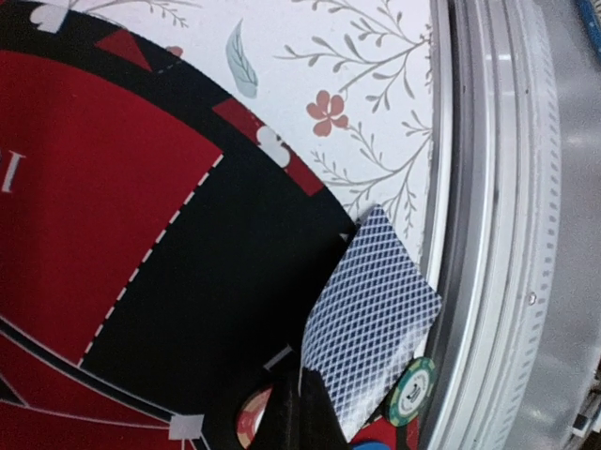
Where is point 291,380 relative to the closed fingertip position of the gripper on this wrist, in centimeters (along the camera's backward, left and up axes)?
(0.9, 0.2, 0.6)

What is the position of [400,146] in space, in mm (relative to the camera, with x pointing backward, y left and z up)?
(-133, -45, 33)

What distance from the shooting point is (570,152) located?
0.736ft

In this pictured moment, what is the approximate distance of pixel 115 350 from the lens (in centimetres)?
8.8

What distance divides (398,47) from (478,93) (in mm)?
69

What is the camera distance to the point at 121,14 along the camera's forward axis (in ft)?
0.276

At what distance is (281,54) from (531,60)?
224 mm

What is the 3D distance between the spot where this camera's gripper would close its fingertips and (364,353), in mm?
25

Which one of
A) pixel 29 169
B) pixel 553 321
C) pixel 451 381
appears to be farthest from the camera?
pixel 553 321

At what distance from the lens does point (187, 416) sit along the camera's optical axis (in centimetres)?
9.7

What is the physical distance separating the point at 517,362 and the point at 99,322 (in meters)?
0.271

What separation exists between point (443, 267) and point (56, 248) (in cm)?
18.4

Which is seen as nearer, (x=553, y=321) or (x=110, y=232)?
(x=110, y=232)

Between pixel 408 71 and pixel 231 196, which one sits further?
pixel 408 71

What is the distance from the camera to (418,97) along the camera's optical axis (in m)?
0.137

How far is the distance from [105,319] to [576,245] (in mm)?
372

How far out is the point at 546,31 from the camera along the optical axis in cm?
21.2

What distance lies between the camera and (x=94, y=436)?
0.271 ft

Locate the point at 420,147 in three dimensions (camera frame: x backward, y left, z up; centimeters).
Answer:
(-13.8, -5.6, 3.4)

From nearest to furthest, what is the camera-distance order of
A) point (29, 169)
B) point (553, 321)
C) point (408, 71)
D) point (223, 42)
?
point (29, 169) → point (223, 42) → point (408, 71) → point (553, 321)

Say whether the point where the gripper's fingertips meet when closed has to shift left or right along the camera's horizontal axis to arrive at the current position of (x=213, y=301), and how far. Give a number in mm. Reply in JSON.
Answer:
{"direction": "left", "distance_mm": 28}

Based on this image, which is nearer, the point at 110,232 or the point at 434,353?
the point at 110,232

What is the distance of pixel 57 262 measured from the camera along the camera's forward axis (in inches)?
3.14

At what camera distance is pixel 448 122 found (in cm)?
16.3

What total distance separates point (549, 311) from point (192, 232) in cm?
29.1

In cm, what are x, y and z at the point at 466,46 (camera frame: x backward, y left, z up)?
(-16.4, -10.7, 11.2)

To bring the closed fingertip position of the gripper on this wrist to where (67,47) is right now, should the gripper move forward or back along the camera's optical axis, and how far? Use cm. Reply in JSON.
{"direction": "back", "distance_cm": 1.8}
